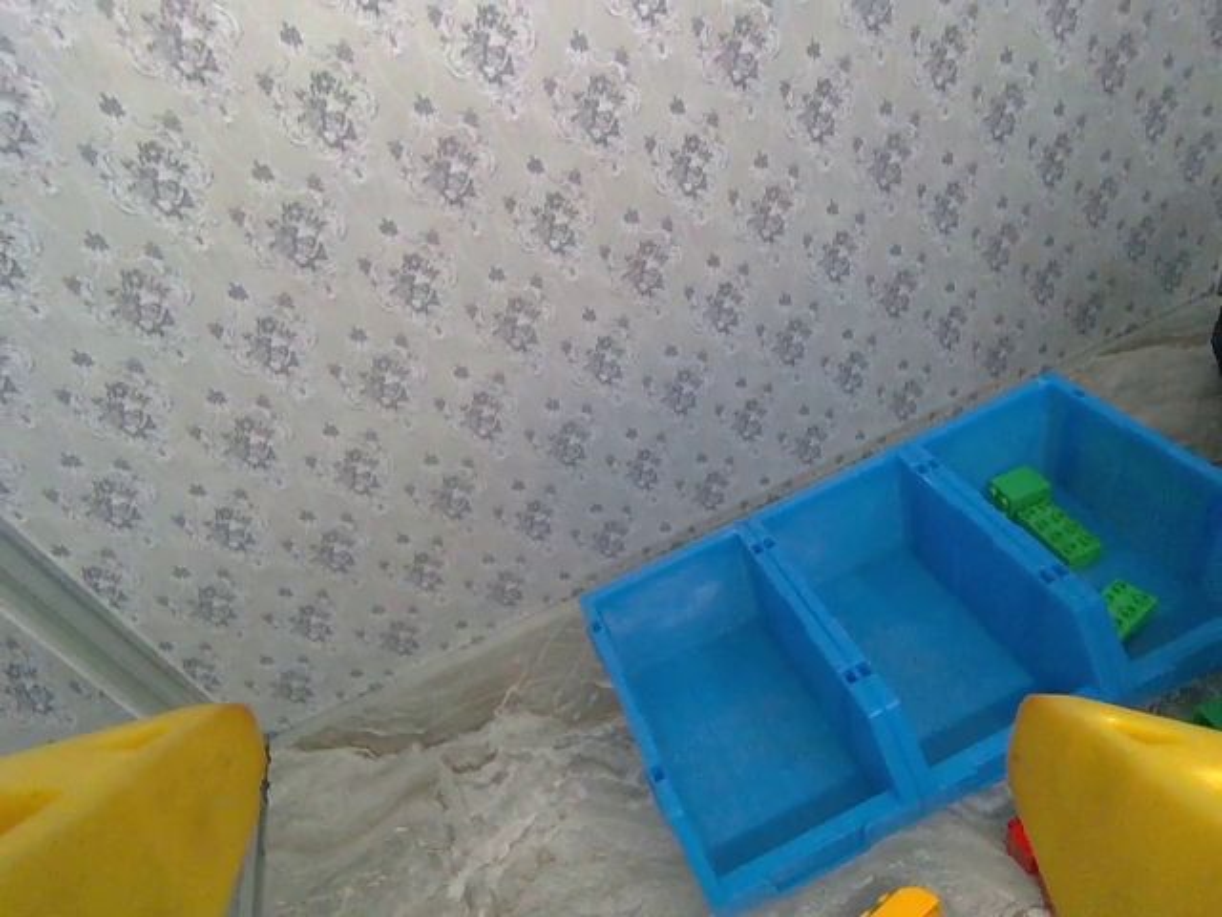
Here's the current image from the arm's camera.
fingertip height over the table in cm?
48.3 cm
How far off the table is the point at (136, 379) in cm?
37.6 cm
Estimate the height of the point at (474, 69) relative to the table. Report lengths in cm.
47.9 cm
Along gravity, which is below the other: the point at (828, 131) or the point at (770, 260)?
the point at (770, 260)
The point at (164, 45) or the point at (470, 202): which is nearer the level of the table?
the point at (470, 202)
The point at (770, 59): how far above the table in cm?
41.1 cm
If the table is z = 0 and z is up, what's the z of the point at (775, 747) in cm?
0.0 cm
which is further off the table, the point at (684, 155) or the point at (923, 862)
the point at (684, 155)
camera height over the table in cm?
56.6 cm
